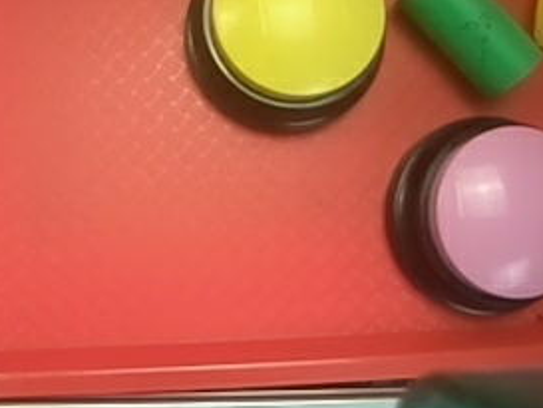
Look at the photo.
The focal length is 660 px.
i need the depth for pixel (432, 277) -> I'd estimate 11.7 inches.
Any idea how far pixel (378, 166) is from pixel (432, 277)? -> That's roughly 2.2 inches.
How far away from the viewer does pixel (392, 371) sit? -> 11.6 inches.
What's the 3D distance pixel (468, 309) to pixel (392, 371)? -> About 1.7 inches.
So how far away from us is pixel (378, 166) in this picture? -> That's 12.2 inches.
